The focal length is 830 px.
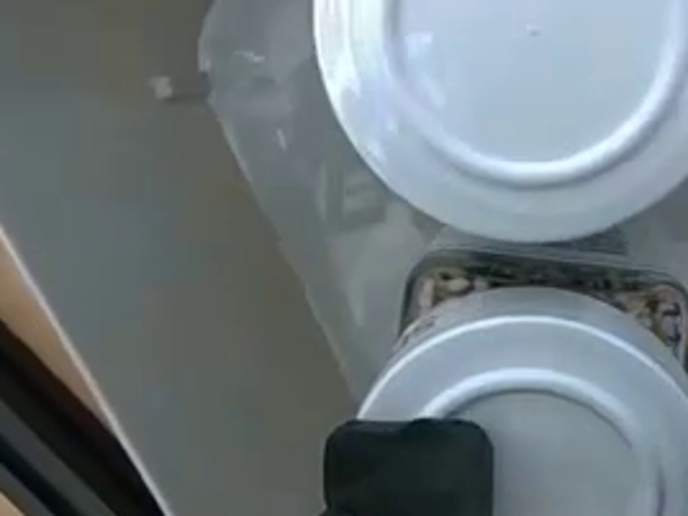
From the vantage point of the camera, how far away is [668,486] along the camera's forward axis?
8.8 centimetres

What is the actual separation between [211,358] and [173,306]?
0.013 m

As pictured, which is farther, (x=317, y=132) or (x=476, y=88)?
(x=317, y=132)

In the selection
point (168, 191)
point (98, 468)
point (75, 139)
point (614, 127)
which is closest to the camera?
point (614, 127)

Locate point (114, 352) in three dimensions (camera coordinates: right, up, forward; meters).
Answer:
(-0.035, -0.015, 0.139)

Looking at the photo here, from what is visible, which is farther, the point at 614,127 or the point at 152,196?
the point at 152,196

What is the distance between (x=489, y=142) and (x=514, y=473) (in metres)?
0.038

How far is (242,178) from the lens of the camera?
19.5 cm

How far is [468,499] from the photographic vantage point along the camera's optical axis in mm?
81

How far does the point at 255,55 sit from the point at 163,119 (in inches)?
1.04

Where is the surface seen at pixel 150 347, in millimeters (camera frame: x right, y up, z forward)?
(-31, -15, 148)

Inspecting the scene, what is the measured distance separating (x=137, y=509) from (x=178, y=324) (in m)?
0.080

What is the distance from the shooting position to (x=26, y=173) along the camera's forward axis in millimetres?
132

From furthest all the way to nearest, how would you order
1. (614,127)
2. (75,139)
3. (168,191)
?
(168,191)
(75,139)
(614,127)

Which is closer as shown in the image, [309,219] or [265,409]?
[265,409]

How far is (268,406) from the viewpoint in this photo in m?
0.175

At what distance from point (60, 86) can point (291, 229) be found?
66 mm

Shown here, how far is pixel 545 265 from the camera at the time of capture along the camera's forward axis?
115 mm

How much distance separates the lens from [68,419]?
217 millimetres

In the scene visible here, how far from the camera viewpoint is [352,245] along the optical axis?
0.196 metres

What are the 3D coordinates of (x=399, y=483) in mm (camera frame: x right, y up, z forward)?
(5, -22, 79)

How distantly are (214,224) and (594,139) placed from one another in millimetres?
113

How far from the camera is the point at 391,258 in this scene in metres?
0.194
